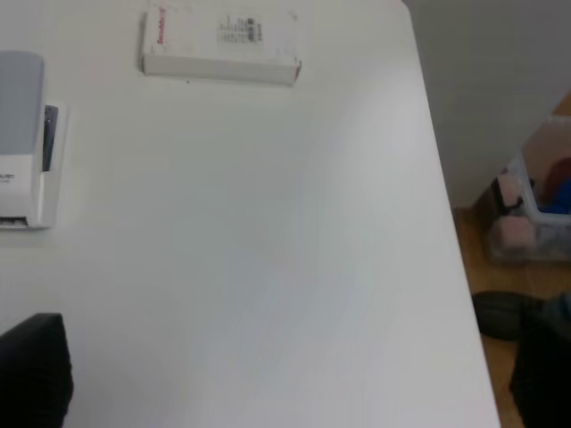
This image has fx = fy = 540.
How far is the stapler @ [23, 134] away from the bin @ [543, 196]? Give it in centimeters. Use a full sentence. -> The Euclidean distance from the stapler @ [23, 134] to the bin @ [543, 196] measures 107.9 cm.
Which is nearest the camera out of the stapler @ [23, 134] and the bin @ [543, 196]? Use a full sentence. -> Comparing the stapler @ [23, 134] with the bin @ [543, 196], the nearer to the camera is the stapler.
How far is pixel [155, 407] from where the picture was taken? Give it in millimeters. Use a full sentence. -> The distance from the camera to pixel [155, 407] is 395 mm.
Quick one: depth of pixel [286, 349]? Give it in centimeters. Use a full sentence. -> The z-distance from the camera to pixel [286, 349] is 43.1 cm.
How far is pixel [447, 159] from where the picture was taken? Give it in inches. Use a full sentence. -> The camera is separated from pixel [447, 159] by 42.3 in.
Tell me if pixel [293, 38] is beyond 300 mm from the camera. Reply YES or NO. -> YES
